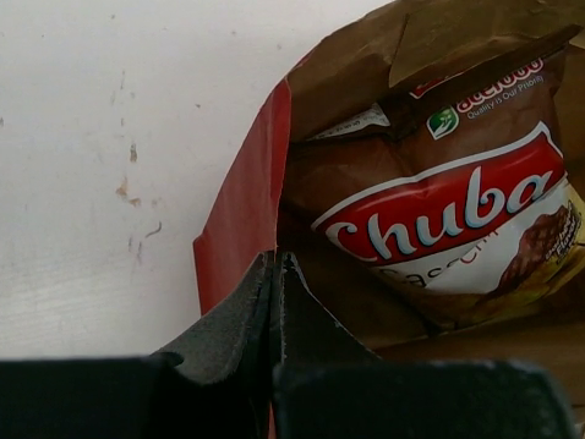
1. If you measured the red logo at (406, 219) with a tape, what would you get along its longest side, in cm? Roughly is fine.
12 cm.
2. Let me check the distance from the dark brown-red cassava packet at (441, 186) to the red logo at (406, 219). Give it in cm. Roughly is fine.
2 cm.
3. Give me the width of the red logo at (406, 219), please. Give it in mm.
40 mm.
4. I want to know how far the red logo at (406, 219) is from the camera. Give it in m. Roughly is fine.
0.23 m.
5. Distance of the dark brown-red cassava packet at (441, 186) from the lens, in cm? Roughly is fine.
22 cm.
